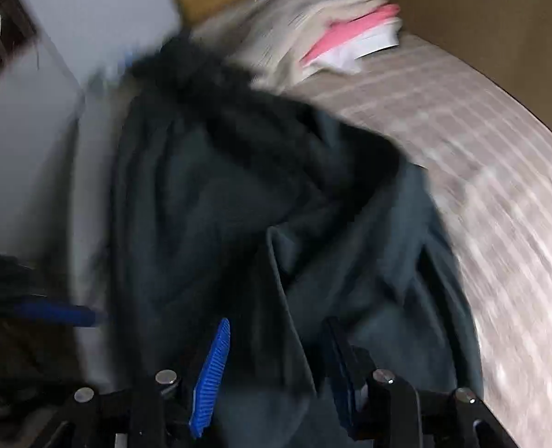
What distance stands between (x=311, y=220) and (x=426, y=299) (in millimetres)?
107

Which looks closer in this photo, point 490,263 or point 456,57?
point 490,263

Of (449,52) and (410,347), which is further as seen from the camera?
(449,52)

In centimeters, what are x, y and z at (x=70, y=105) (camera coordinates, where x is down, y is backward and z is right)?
(-26.1, -44.6, -42.7)

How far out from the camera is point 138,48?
17.64 inches

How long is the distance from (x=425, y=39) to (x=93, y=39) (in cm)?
62.4

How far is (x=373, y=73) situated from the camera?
0.35 meters

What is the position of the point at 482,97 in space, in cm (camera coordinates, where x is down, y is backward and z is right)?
(-19.4, -30.6, 30.1)

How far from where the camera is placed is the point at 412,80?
33.5 centimetres

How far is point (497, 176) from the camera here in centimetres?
23.8

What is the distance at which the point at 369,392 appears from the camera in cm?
6.8

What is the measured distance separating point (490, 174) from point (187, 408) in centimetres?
32.9

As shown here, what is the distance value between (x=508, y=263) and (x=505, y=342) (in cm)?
7.1

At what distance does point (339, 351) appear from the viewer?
0.284ft

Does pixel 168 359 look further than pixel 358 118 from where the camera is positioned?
No

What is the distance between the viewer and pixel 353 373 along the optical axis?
0.244ft

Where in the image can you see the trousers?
(227, 227)

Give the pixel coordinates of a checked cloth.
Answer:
[528, 217]

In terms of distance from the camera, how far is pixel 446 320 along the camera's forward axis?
0.578ft
